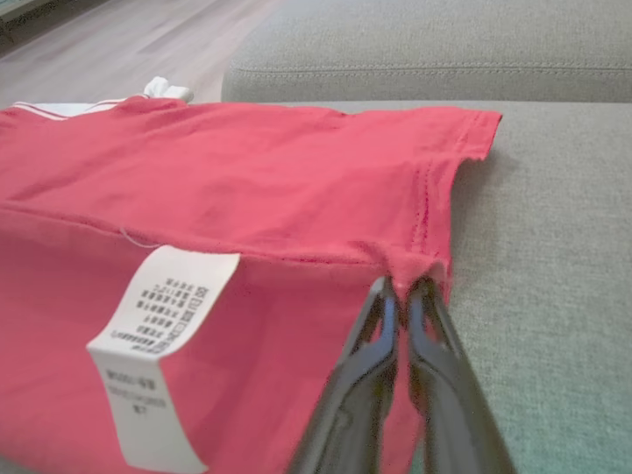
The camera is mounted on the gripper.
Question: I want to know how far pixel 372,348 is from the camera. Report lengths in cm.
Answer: 8.0 cm

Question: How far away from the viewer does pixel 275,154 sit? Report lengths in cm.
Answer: 25.4 cm

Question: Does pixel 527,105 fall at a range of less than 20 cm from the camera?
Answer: no

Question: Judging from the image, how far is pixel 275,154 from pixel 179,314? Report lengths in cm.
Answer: 15.7 cm

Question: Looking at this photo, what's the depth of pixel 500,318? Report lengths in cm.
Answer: 14.4 cm

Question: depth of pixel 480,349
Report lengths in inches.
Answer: 5.4 in

